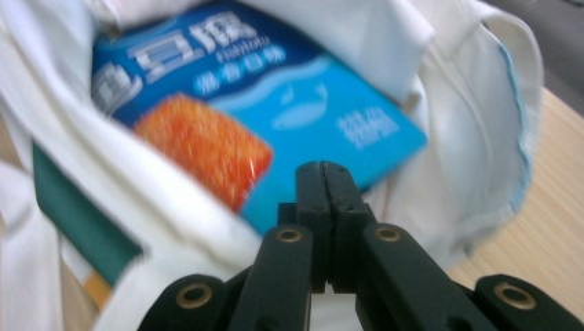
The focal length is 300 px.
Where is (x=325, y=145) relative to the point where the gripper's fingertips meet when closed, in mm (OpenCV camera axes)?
(8, -16, 35)

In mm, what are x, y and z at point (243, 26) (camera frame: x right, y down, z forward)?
(-33, -95, 205)

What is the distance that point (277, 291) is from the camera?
0.175 feet

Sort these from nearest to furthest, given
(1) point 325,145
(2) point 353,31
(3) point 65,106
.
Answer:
(3) point 65,106 → (1) point 325,145 → (2) point 353,31

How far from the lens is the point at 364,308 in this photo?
0.07 metres

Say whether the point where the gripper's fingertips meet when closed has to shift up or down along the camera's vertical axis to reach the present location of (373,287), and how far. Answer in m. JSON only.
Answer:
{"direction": "down", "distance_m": 0.020}

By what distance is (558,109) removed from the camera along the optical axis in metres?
0.34

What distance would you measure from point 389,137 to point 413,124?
2.4 cm

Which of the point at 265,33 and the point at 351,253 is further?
the point at 265,33

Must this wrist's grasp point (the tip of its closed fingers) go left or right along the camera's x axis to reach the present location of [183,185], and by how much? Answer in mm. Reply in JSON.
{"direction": "left", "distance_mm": 47}

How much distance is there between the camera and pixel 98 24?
18.8cm

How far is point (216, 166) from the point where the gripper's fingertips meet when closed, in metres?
0.05

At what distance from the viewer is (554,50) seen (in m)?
1.67

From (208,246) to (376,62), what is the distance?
0.459ft

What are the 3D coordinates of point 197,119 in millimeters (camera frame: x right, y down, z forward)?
(-49, -24, 155)

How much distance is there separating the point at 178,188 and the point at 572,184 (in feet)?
1.18

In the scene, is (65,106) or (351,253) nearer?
(351,253)

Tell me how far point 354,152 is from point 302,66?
0.07m

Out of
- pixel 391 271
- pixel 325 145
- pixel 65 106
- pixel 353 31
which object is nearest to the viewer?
pixel 391 271

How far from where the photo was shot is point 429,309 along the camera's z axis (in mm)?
48

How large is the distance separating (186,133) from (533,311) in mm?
145

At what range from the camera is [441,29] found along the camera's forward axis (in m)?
0.16

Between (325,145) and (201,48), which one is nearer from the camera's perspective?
(325,145)

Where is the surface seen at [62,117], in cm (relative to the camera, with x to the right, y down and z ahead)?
(-8.8, -1.8, 11.4)

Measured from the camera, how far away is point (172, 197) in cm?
10.2

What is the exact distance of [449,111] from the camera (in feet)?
0.55

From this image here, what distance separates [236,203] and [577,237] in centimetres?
30.7
